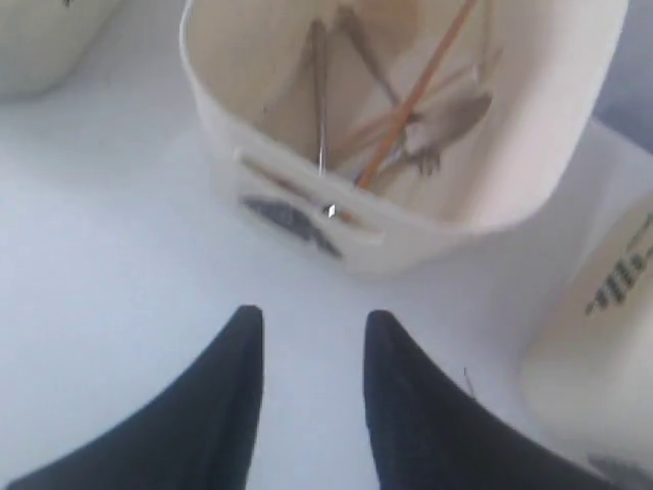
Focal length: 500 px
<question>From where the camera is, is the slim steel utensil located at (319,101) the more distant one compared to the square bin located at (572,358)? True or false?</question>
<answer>true</answer>
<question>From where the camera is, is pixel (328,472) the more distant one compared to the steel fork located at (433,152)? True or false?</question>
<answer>false</answer>
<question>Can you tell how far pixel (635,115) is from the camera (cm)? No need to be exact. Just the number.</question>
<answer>46</answer>
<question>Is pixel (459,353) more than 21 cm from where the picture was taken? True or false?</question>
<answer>true</answer>
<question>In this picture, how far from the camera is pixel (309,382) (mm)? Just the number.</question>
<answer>314</answer>
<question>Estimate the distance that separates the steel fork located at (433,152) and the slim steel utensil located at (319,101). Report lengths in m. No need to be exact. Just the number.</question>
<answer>0.09</answer>
